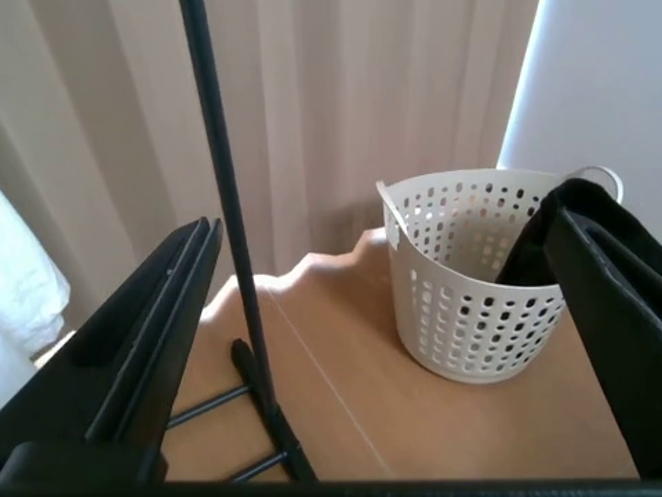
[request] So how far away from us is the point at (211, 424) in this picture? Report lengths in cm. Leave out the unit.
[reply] 87.3
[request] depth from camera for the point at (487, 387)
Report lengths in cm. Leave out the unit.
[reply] 92.3
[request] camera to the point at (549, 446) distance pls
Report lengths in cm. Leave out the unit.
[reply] 81.9
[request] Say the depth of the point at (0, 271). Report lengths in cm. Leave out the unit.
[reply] 50.2
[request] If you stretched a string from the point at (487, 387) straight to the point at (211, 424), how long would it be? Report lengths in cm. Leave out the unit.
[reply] 55.8
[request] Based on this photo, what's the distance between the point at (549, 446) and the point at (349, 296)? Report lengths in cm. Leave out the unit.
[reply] 54.4
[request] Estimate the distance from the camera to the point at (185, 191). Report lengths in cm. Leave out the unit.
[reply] 91.5
